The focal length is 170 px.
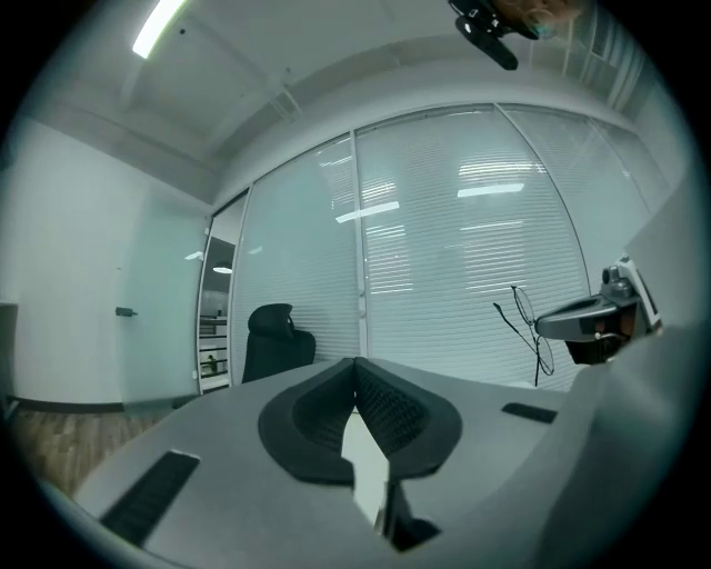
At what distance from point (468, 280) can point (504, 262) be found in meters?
0.189

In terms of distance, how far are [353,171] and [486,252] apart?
87.6cm

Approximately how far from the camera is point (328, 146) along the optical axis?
3.672 ft

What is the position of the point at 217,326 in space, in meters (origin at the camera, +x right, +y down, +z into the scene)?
(-2.100, 0.683, 2.083)

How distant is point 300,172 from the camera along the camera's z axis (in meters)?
1.162

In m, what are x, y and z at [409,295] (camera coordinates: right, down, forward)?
(0.237, 0.059, 0.709)

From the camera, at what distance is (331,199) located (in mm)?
973

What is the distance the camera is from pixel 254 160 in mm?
1573

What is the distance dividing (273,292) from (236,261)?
0.603 m

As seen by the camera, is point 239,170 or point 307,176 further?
point 239,170

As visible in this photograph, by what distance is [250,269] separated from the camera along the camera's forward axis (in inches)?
45.15

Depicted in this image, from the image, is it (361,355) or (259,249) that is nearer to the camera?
(361,355)

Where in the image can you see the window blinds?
(467, 246)

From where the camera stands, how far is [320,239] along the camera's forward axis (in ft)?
3.084

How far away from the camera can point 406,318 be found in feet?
2.280

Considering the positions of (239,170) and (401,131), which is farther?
(239,170)

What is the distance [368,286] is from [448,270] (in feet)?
1.198

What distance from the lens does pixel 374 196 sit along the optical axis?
868 mm
